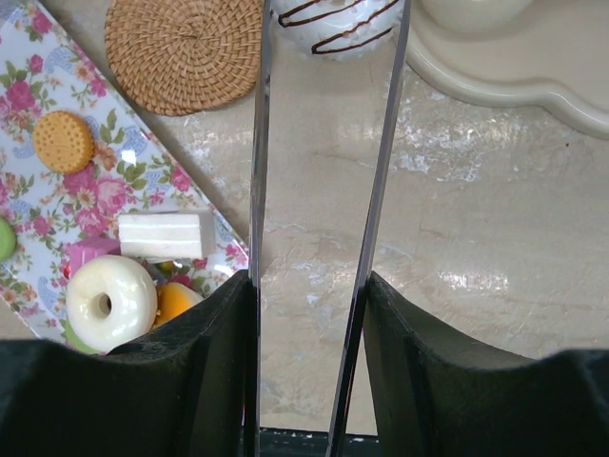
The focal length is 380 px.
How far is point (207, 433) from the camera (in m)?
0.08
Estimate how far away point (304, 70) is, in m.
0.27
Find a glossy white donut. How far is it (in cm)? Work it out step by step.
Location: (115, 278)
Edges: (69, 321), (151, 280)
Span in pixels = sqrt((151 - 69)^2 + (321 - 280)^2) = 92 px
True span: about 6.6 cm
Distance = focal length * true span / span in pixels = 380 * 6.6 / 92 = 27.3 cm
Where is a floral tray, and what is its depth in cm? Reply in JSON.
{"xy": [53, 209], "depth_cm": 31.7}
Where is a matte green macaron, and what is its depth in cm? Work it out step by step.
Location: (7, 235)
Edges: (8, 223), (8, 258)
Span in pixels = 258 - 223 = 35 px
True span: about 3.1 cm
Distance = focal length * true span / span in pixels = 380 * 3.1 / 35 = 33.7 cm
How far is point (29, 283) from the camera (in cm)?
33.7
